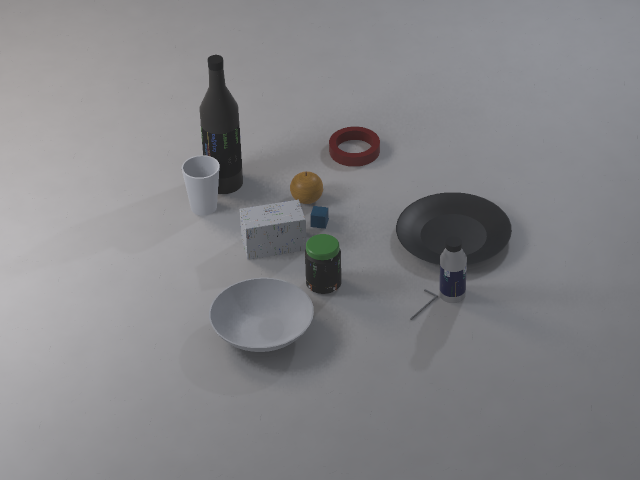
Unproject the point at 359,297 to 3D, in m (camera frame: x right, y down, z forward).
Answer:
(0.074, 0.108, 3.629)

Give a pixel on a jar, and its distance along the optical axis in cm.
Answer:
(323, 264), 358.3 cm

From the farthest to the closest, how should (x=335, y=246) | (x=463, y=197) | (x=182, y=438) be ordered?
(x=463, y=197), (x=335, y=246), (x=182, y=438)

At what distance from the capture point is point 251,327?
11.702ft

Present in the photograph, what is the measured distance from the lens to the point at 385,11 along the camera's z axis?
4.365m

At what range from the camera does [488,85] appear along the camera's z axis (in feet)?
13.573

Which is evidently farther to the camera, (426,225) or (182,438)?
(426,225)

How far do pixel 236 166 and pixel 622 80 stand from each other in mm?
884

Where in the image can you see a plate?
(450, 219)

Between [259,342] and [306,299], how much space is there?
4.70 inches

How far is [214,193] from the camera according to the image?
12.461ft

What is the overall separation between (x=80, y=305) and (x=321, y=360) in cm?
47.9

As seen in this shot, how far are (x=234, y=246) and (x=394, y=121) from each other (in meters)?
0.508

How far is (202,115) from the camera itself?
12.368 ft

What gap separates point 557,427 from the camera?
11.016 ft

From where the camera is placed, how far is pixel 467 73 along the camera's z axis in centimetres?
417.3

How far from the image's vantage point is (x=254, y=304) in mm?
3605

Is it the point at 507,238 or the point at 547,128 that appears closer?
the point at 507,238

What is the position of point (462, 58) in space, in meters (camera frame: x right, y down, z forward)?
(0.310, -0.395, 4.216)
